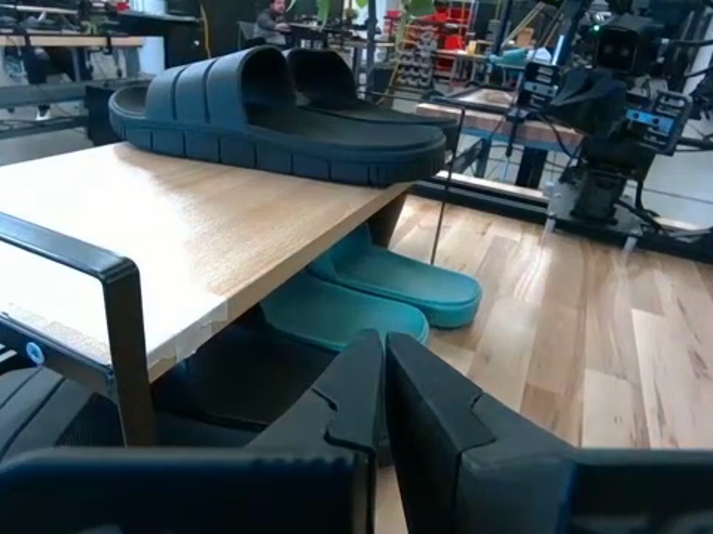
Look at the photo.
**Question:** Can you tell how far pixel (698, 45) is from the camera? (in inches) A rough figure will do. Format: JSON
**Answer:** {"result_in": 20}

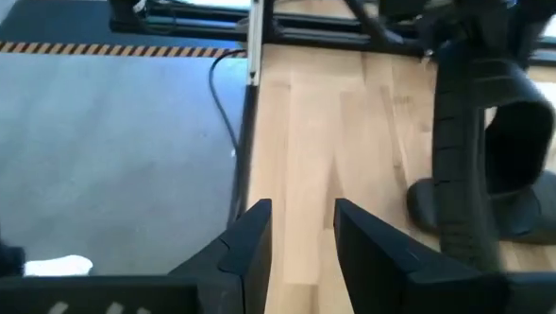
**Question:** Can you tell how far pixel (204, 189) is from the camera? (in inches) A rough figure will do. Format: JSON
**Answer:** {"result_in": 51}

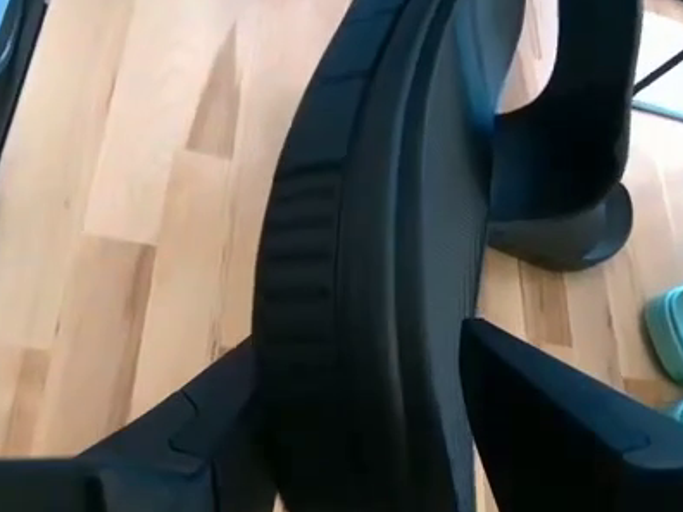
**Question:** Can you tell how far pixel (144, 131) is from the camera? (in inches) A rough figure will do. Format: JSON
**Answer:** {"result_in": 14}

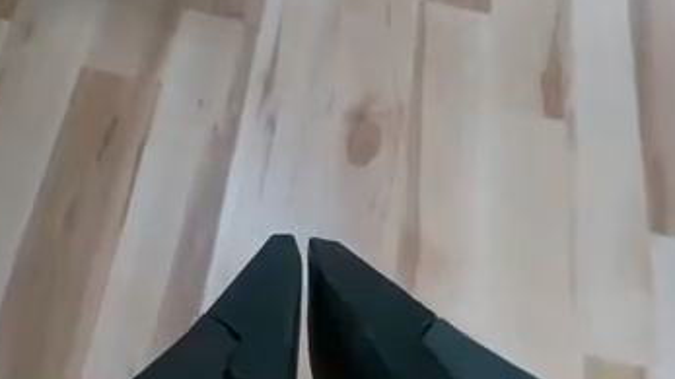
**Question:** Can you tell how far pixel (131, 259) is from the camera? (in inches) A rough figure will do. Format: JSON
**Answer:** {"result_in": 11}

